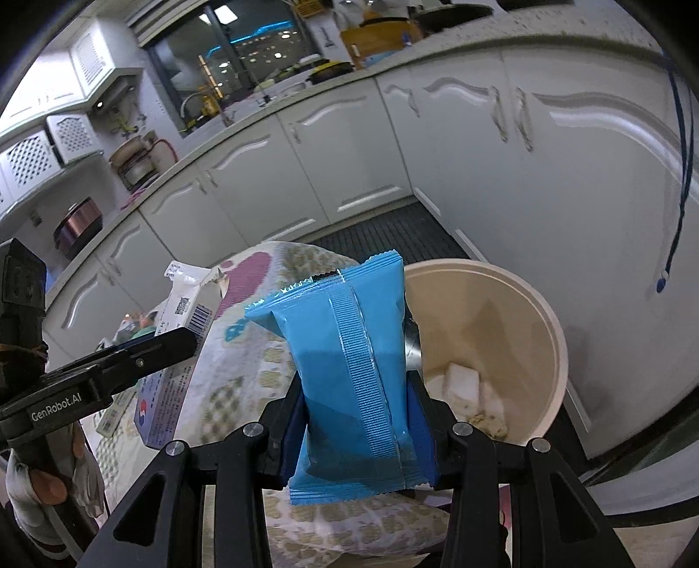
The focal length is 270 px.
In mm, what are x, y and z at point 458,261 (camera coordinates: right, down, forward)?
(136, -62, 320)

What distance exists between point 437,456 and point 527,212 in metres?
0.513

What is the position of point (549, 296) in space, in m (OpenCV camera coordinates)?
(0.395, -0.029, 0.430)

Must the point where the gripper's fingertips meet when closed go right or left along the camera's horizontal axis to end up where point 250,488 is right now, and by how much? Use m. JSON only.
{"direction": "left", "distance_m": 0.026}

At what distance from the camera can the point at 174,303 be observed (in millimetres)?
156

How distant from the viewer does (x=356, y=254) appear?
3.952 feet

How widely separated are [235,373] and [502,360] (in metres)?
0.367

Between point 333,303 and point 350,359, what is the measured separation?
1.05 inches

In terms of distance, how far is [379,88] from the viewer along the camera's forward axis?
883mm

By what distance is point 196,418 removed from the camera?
215 millimetres

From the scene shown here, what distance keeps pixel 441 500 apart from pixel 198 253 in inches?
61.98

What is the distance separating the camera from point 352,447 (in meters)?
0.104

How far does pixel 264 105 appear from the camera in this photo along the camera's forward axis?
46.03 inches

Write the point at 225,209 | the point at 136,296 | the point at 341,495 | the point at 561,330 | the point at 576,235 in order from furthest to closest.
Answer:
the point at 225,209, the point at 136,296, the point at 576,235, the point at 561,330, the point at 341,495

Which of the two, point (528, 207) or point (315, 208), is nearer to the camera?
point (528, 207)

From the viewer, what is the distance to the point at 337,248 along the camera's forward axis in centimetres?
128.9

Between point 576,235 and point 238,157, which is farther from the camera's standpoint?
point 238,157

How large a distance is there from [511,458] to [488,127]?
0.560m

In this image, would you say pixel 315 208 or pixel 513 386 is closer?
pixel 513 386

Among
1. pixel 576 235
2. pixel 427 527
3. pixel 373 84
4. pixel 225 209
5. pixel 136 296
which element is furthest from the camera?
pixel 225 209

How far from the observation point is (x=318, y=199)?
4.148ft

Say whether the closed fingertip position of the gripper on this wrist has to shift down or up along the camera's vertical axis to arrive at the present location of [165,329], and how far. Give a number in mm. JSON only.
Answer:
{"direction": "up", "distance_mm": 24}

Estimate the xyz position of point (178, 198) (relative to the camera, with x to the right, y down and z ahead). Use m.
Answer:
(-0.889, -0.582, 1.097)

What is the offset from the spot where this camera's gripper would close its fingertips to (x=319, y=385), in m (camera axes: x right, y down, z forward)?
(-0.014, -0.007, -0.024)

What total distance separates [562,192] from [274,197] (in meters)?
1.230

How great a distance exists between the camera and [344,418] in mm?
105

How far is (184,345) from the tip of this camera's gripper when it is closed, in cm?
9.9
